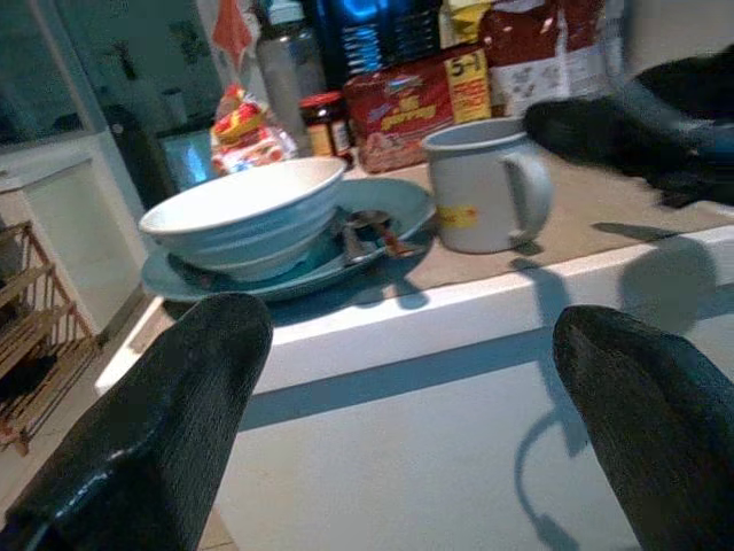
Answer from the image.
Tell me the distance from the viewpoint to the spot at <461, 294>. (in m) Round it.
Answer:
about 0.29 m
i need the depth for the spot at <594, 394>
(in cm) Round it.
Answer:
about 9 cm
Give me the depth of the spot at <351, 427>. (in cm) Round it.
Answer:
about 33 cm
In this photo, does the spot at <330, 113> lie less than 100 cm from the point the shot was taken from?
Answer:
yes
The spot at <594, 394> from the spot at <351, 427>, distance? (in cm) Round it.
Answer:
about 26 cm
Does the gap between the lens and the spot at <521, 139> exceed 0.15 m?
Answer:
yes
